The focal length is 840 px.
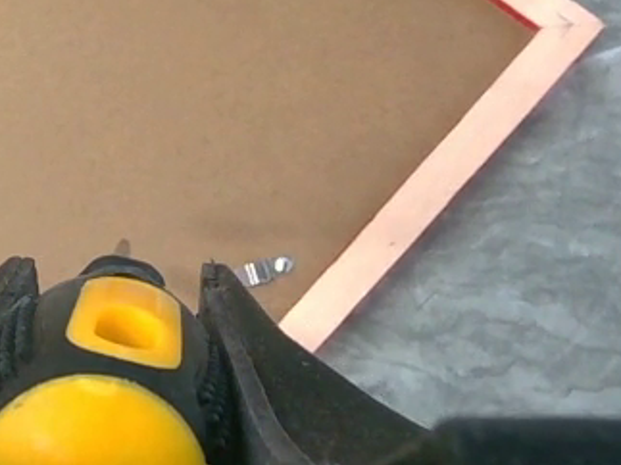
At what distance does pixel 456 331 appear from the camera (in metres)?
0.312

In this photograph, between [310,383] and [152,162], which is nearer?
[310,383]

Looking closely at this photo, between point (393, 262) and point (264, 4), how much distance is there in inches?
4.30

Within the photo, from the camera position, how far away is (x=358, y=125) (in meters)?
0.311

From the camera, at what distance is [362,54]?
315 millimetres

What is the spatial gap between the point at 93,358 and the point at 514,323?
9.32 inches

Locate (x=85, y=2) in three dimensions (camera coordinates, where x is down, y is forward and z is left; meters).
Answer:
(-0.091, 0.318, 0.089)

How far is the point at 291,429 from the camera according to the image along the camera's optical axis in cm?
7.8

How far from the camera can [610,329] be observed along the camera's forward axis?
0.313 metres

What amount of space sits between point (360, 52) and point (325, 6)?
0.023 m

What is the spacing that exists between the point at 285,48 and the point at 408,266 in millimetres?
92

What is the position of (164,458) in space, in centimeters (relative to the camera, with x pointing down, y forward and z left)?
(2.3, 8.7, 1.5)

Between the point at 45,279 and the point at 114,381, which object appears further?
the point at 45,279

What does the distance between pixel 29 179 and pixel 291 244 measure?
0.335 feet

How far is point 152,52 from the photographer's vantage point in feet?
1.032

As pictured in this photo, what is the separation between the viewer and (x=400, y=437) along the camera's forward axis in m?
0.079

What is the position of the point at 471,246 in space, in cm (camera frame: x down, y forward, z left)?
(0.5, 31.6, -5.6)

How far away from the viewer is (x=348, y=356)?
30.9 centimetres

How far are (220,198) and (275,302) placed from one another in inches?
1.68

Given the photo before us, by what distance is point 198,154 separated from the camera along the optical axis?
0.309 meters
